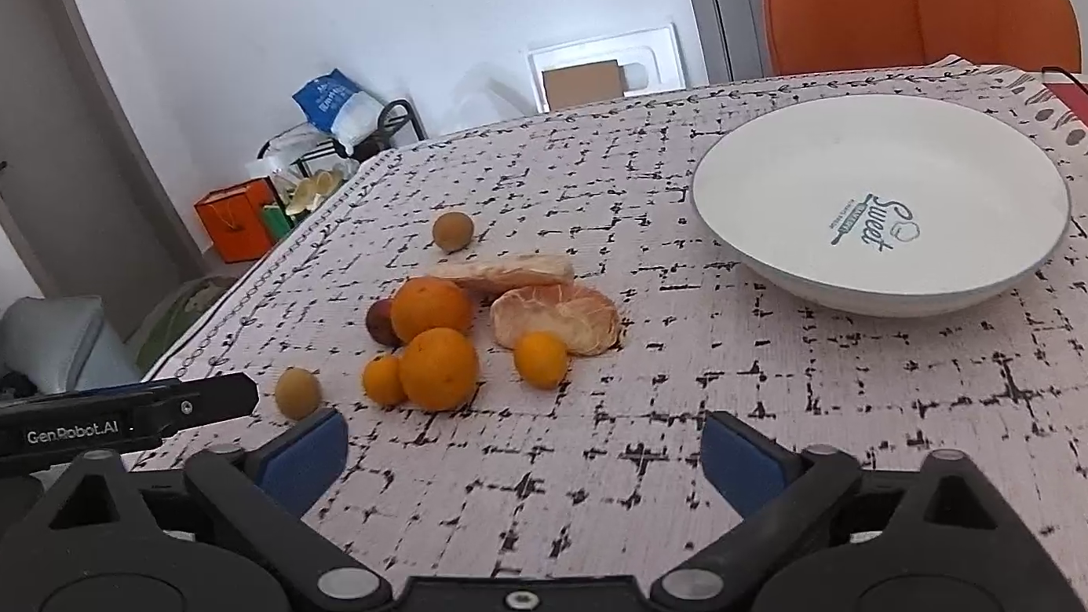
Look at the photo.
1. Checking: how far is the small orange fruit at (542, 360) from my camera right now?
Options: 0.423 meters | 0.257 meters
0.257 meters
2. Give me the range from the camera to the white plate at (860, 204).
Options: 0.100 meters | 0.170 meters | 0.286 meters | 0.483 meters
0.286 meters
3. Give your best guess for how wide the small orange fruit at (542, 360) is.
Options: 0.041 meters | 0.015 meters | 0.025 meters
0.025 meters
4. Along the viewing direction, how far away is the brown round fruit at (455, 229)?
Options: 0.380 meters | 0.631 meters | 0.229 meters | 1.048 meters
0.380 meters
